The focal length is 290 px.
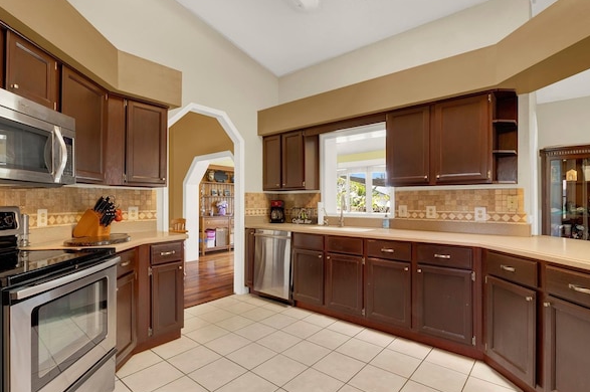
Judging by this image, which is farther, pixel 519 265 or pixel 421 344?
pixel 421 344

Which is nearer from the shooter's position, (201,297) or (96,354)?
(96,354)

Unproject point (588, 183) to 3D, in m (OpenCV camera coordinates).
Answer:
(4.11, -0.18, 3.99)

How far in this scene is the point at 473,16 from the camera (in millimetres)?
2888

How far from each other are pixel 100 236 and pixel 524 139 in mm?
3808

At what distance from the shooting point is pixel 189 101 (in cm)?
355

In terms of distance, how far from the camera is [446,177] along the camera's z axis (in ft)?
9.00

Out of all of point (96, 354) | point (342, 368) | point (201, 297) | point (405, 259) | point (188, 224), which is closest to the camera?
point (96, 354)

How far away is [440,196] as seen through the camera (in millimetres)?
3054

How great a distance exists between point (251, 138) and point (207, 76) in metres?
0.99

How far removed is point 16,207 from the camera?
2.06m

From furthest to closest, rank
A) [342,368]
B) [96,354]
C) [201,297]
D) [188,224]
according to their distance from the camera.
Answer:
[188,224]
[201,297]
[342,368]
[96,354]

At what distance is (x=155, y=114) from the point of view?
9.61 ft

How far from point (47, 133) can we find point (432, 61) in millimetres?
3277

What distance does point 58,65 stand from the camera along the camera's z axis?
2100 millimetres

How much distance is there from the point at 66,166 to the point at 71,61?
0.77m

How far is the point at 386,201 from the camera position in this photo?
418 centimetres

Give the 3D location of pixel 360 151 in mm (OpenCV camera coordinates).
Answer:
(1641, -1114, 7298)

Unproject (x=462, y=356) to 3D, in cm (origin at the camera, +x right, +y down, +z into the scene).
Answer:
(137, 131, 234)

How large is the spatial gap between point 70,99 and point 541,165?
5.73 meters

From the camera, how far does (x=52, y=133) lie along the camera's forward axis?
183cm

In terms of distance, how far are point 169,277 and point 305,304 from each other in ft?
5.09

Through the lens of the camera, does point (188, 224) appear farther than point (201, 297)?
Yes
